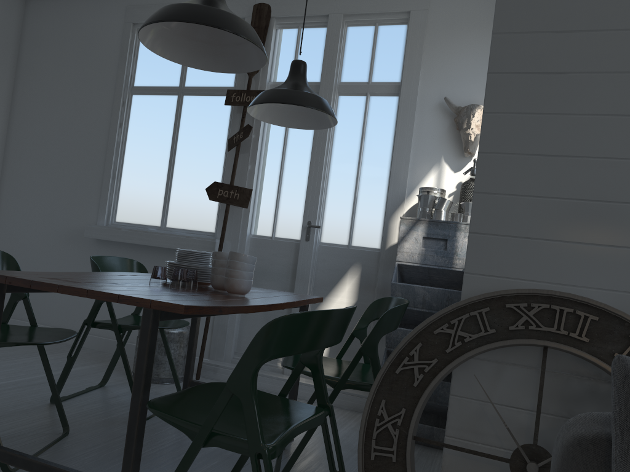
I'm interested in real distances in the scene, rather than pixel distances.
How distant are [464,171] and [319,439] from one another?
2305mm

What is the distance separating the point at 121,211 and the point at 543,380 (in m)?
4.66

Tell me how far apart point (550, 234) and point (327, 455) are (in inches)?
46.7

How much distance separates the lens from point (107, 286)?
229 centimetres

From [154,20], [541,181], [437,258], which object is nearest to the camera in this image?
[541,181]

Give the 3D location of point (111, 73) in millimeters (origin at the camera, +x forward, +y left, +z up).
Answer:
(5595, 2092, 1771)

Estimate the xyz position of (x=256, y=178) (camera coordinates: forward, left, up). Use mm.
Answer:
(4988, 537, 617)

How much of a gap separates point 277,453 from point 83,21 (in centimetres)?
559

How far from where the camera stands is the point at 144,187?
5.43m

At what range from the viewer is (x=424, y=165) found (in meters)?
4.42

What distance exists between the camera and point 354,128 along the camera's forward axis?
4.72m

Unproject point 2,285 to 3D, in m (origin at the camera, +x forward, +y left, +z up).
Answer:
(2.25, 1.29, -0.16)

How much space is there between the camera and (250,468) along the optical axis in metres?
2.90

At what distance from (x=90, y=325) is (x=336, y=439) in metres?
2.08

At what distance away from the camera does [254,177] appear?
4.95 m

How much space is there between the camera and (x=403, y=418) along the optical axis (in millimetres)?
1902

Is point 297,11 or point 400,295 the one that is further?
point 297,11

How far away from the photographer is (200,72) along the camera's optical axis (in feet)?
17.4

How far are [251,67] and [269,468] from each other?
218 cm

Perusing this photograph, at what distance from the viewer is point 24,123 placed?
5.96 metres

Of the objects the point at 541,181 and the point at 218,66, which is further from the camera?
the point at 218,66

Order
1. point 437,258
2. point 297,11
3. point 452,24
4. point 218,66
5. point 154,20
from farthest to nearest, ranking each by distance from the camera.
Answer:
point 297,11
point 452,24
point 437,258
point 218,66
point 154,20

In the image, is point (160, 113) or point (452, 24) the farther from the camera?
point (160, 113)
